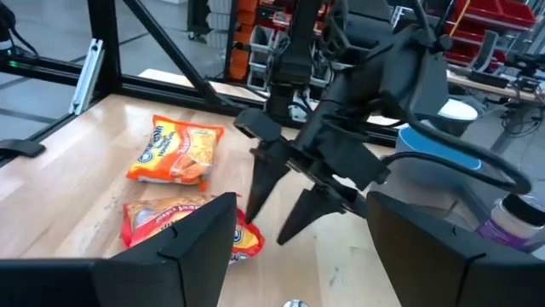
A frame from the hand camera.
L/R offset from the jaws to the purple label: 269 mm to the right.
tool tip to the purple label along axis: 198 mm.
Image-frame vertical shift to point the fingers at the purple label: Down.
